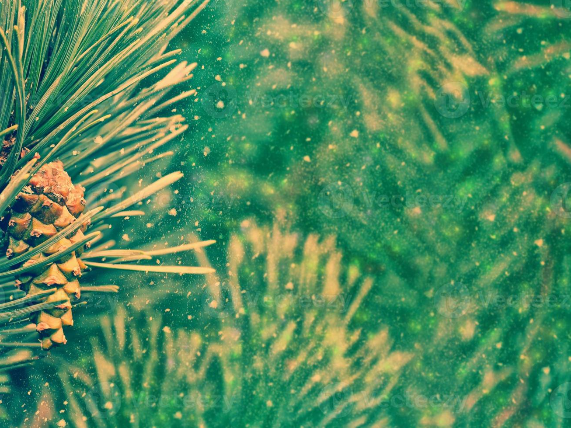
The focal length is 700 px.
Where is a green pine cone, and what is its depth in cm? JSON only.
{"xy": [39, 228], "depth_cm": 22.3}
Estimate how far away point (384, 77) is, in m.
0.290
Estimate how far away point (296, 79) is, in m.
0.290
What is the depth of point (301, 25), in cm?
29.0
